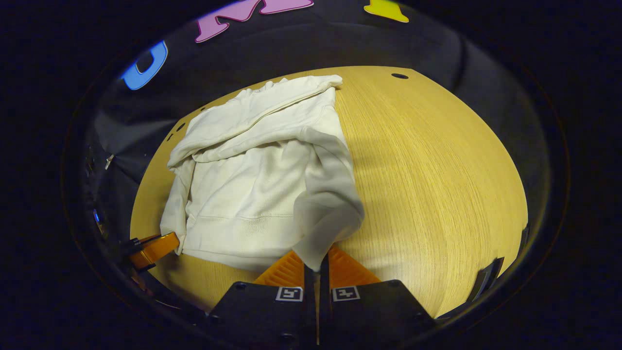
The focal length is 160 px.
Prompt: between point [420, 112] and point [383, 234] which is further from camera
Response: Point [420, 112].

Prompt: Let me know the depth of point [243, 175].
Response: Roughly 193 millimeters.

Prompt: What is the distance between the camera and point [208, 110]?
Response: Roughly 342 millimeters.

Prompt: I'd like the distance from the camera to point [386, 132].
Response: Roughly 210 millimeters.

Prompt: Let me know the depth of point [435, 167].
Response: Roughly 161 millimeters.

